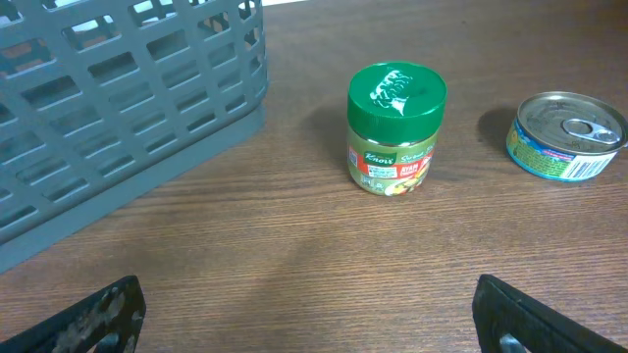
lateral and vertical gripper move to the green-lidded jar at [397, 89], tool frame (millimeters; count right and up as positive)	(58, 34)
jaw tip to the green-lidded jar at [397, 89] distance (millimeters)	166
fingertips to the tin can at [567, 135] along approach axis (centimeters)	16.6
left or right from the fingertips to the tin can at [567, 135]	right
